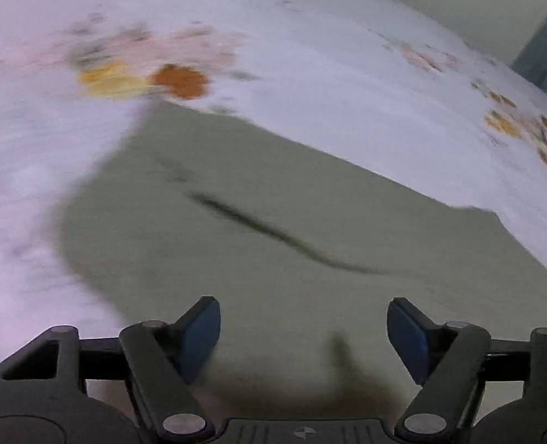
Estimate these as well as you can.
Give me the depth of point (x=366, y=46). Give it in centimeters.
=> 62.4 centimeters
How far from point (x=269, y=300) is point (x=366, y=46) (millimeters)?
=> 544 millimeters
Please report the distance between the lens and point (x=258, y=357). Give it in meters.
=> 0.195 meters
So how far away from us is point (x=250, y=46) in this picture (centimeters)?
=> 46.7 centimeters
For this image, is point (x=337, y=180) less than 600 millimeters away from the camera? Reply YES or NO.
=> YES
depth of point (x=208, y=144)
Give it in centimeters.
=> 26.8 centimeters
